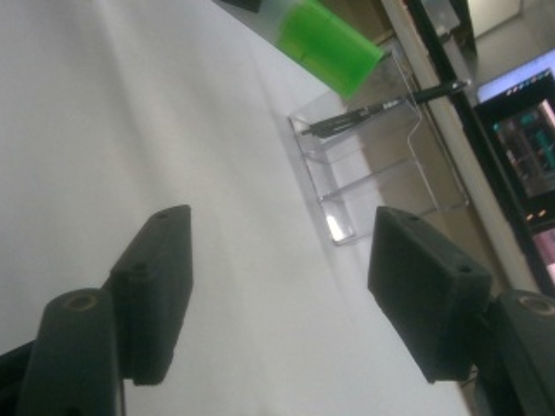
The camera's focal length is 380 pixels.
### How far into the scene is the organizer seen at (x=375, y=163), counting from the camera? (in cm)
Estimated at 30.2 cm.

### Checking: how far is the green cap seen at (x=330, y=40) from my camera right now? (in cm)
Estimated at 15.5 cm.

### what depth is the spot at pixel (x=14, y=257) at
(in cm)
Roughly 11.4 cm.

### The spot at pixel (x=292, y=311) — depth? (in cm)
23.3 cm or so.

